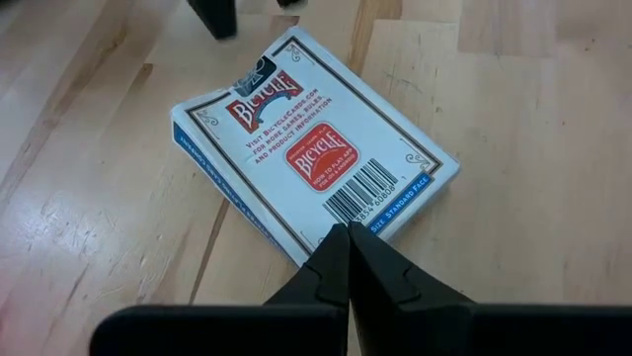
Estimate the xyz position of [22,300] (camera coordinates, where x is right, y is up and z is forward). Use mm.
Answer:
(-107, -43, 114)

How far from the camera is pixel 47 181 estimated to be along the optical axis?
13.0 cm

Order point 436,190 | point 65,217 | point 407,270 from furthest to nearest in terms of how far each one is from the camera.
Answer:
point 65,217 > point 436,190 > point 407,270

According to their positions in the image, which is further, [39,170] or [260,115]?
[39,170]

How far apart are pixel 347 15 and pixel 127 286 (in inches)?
5.24

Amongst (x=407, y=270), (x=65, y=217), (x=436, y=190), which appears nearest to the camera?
(x=407, y=270)

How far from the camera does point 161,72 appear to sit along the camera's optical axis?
140 millimetres

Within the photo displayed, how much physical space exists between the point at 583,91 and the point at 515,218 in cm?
5.2

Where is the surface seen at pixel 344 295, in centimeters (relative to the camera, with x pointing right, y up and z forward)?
(0.5, -2.2, 6.2)

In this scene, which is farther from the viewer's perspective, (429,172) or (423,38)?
(423,38)

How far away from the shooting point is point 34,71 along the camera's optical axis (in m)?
0.154

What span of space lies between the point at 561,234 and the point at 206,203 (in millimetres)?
111

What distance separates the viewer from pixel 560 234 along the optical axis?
0.093 m

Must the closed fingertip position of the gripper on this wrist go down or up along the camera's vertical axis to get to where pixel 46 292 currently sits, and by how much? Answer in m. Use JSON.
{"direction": "down", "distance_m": 0.021}

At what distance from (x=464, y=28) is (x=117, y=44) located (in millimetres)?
156

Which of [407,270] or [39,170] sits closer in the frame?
[407,270]

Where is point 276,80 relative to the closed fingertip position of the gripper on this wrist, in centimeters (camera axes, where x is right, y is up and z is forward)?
(-2.5, 5.5, 0.4)

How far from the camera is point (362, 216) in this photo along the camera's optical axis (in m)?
0.095

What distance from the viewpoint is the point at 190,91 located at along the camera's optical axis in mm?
134

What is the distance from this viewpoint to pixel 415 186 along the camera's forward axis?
0.317 ft

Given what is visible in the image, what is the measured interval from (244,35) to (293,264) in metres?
0.102

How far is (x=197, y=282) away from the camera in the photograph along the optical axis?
10.2 centimetres

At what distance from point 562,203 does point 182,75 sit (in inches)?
5.87

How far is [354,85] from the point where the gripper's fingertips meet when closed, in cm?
5.2

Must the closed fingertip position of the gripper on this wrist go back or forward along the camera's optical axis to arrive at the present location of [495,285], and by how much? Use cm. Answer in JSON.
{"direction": "back", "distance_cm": 2.1}

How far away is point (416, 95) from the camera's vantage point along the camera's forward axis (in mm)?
114

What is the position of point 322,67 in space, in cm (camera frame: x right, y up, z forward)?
(0.1, 4.0, 11.3)
